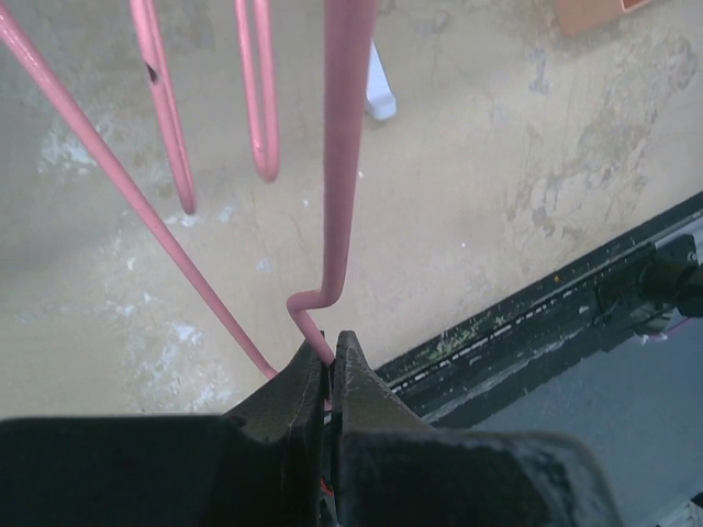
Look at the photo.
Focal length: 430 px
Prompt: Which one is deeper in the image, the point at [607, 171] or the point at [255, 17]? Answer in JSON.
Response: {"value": "point at [607, 171]"}

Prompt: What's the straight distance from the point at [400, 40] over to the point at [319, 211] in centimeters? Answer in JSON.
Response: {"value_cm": 21.6}

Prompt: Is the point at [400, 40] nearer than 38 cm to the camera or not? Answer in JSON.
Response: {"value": false}

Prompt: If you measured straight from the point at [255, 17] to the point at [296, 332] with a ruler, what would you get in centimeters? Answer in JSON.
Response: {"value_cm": 33.8}

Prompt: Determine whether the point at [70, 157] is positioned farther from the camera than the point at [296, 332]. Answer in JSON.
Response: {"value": false}

